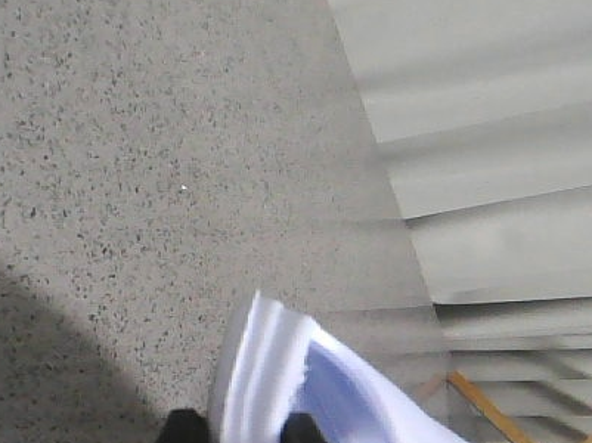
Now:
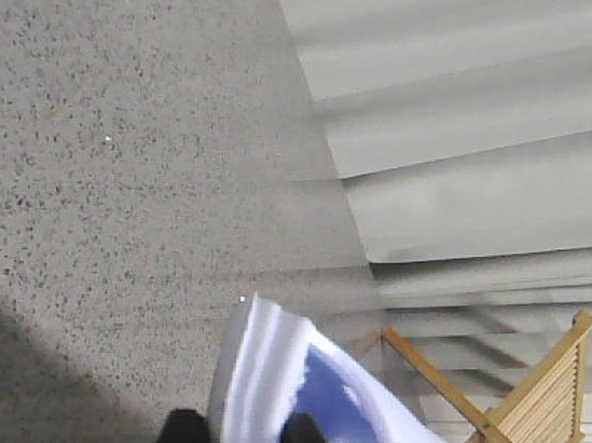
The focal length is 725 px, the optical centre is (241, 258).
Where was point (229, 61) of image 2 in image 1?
[296, 108]
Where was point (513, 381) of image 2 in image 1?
[586, 429]
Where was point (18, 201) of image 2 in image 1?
[103, 250]
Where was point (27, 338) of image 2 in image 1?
[109, 382]
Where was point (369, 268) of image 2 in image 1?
[434, 309]
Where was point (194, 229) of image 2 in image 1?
[263, 273]
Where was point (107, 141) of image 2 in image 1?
[182, 189]
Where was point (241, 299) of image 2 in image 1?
hidden
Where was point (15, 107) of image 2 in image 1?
[101, 160]
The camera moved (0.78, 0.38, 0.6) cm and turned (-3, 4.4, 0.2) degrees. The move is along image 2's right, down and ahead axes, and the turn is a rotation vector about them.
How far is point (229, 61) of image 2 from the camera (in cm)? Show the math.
Match in image 1: (296, 108)
Lens distortion: small
Corrected for the turn = (296, 108) rotated by (3, -4.4, -0.2) degrees = (240, 68)
Parallax in x = 240 - 229 = 11 px
Pixels from centre = 240 - 241 = -1 px
Depth = (focal length * move right - pixels from centre * move ahead) / parallax = (725 * 0.78 - (-1) * 0.6) / 11 = (565.5 - (-0.6)) / 11 = 566.1 / 11 = 51.5 cm
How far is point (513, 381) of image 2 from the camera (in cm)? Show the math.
Match in image 1: (586, 429)
Lens distortion: small
Corrected for the turn = (586, 429) rotated by (3, -4.4, -0.2) degrees = (517, 383)
Parallax in x = 517 - 513 = 4 px, too small to triangulate
Estimated depth ≈ 130.0 cm
